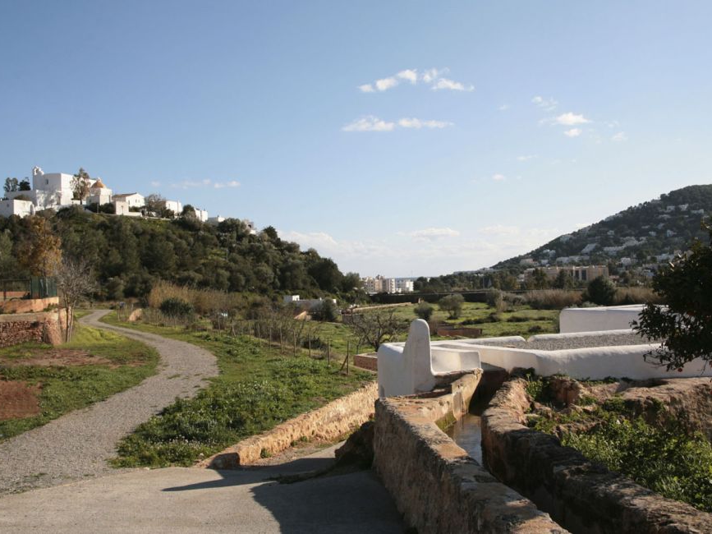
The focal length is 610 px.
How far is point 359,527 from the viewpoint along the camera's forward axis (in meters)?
5.37

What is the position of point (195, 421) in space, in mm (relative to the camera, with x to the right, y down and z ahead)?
(-3100, 2982, 11765)

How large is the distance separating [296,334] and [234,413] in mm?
13243

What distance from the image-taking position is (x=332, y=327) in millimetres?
36730

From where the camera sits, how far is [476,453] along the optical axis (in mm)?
7087

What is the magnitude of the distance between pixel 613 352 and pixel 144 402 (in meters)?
9.94

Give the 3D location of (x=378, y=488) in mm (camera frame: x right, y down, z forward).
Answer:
(250, 2406, 6592)

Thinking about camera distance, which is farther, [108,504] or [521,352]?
[521,352]

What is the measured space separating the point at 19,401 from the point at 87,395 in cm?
142

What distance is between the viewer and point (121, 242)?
6152 cm

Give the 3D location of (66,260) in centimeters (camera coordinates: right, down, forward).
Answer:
(-1517, -36, 3196)

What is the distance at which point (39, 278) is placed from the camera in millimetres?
24015

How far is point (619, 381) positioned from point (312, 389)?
7.89 metres

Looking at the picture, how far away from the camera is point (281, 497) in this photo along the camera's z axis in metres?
6.73

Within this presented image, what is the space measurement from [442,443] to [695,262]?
103 inches

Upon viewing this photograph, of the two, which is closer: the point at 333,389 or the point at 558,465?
the point at 558,465

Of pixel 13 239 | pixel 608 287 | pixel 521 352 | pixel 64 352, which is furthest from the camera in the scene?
pixel 13 239

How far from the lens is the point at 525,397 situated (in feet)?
28.0

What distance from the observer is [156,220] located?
75.5 metres

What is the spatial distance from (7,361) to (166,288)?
76.1ft

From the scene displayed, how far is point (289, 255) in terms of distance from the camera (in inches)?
2741

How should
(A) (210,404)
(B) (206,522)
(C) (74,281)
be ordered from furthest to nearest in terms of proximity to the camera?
(C) (74,281)
(A) (210,404)
(B) (206,522)

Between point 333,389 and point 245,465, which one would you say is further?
point 333,389
